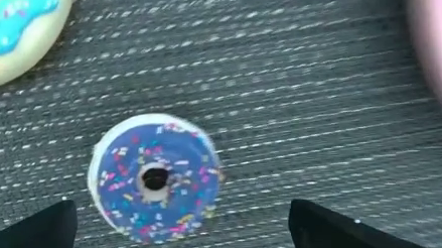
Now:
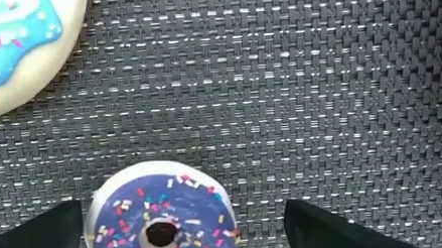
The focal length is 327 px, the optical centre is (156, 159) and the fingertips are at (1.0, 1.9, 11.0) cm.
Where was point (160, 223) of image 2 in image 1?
[154, 169]
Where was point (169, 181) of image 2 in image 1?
[158, 129]
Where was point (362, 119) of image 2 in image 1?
[322, 68]
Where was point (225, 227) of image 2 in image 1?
[208, 165]
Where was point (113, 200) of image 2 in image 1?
[111, 148]
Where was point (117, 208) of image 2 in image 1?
[115, 155]
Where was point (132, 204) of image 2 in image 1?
[128, 150]
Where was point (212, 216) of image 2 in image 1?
[198, 156]
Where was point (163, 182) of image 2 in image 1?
[153, 130]
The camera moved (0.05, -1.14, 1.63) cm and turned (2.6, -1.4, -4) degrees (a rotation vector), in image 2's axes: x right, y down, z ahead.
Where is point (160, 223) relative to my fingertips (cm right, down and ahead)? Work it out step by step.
Same point in image 1: (154, 169)
Lens distortion: small
Corrected for the turn = (154, 169) rotated by (-2.6, 1.4, 4) degrees = (161, 184)
Shift in y = 184 − 223 = -39 px
Pixels from centre = 184 − 159 = 25 px
Depth = (focal length × move down − pixels from centre × move ahead) / shift = (327 × (-1.14) − 25 × 1.63) / (-39) = (-372.78 − 40.75) / (-39) = -413.53 / (-39) = 10.6 cm
Right of the camera = (x − centre x) × depth / focal length = (160 − 156) × 10.6 / 327 = 0.1 cm
Down from the camera = (y − centre y) × depth / focal length = (223 − 159) × 10.6 / 327 = 2.1 cm
Offset = (right, down, depth) − fingertips = (0.1, 2.1, 10.6) − (1.0, 1.9, 11.0) = (-0.9, 0.2, -0.4) cm
Would the fingertips close on that exact spot? yes
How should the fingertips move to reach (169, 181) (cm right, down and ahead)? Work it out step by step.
Same point in image 1: (158, 129)
Lens distortion: small
Corrected for the turn = (158, 129) rotated by (-2.6, 1.4, 4) degrees = (168, 144)
Shift in y = 144 − 181 = -37 px
Pixels from centre = 144 − 159 = -15 px
Depth = (focal length × move down − pixels from centre × move ahead) / shift = (327 × (-1.14) − (-15) × 1.63) / (-37) = (-372.78 − (-24.45)) / (-37) = -348.33 / (-37) = 9.4 cm
Right of the camera = (x − centre x) × depth / focal length = (169 − 156) × 9.4 / 327 = 0.4 cm
Down from the camera = (y − centre y) × depth / focal length = (181 − 159) × 9.4 / 327 = 0.6 cm
Offset = (right, down, depth) − fingertips = (0.4, 0.6, 9.4) − (1.0, 1.9, 11.0) = (-0.6, -1.3, -1.6) cm
Would the fingertips close on that exact spot? maybe
